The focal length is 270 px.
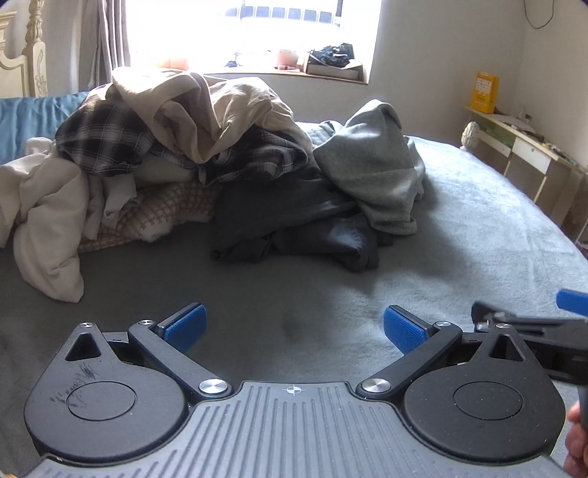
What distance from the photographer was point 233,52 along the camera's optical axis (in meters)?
1.754

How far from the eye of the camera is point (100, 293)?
0.914 feet

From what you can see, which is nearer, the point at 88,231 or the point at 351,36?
the point at 88,231

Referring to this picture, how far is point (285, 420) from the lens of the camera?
2.01 inches

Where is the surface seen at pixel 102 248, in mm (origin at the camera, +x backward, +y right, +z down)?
(-338, -287, 9)

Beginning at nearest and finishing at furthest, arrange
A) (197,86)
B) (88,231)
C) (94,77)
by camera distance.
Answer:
(197,86) → (88,231) → (94,77)

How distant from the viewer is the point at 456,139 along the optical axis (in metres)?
1.535

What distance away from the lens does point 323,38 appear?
1742mm

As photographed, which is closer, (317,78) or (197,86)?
(197,86)

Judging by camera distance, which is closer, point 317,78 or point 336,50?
point 317,78

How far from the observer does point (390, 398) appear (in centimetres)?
5.9

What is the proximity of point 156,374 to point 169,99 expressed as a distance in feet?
0.938

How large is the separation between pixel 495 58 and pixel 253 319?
2135 mm

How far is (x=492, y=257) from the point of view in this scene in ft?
1.307

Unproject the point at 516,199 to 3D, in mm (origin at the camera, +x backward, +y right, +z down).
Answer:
(-653, 705, -139)

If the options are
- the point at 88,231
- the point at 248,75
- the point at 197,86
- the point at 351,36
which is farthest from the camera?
the point at 351,36

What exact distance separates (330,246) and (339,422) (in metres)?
0.290

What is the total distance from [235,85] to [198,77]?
8.5 cm

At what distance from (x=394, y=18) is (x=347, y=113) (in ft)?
2.290

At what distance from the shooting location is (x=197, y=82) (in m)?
0.270

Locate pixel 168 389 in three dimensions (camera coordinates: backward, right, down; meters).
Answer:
(-0.057, -0.032, 0.037)

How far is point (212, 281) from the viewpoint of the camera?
313 mm

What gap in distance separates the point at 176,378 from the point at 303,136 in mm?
400
